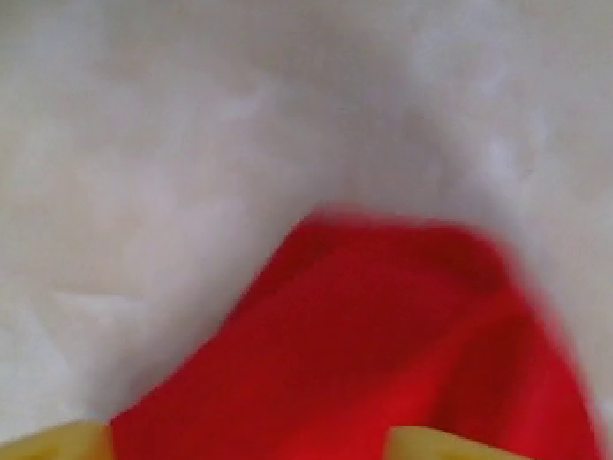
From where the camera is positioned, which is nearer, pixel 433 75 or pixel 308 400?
pixel 308 400

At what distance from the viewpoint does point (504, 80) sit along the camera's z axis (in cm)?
18.1

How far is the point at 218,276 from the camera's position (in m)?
0.174

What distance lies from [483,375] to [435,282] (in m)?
0.023

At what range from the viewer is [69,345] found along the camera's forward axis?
171 millimetres

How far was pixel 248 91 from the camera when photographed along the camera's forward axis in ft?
0.573

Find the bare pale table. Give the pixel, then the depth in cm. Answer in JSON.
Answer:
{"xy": [308, 4], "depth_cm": 17.6}

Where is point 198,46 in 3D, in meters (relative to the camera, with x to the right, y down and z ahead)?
(-0.027, -0.046, 0.173)

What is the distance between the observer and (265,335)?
161 millimetres

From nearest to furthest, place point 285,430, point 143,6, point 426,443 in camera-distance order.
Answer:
point 426,443 < point 285,430 < point 143,6

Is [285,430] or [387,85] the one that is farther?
[387,85]

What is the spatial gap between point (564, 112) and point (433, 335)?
0.070 meters

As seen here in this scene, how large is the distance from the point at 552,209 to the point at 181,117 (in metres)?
0.097

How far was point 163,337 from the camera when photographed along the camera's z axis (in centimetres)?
17.3

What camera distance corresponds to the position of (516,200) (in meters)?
0.181

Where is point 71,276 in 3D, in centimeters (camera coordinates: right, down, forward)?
(-5.9, 1.2, 17.1)

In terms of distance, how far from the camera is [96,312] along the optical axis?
0.171 meters

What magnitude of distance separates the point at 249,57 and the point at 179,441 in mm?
94
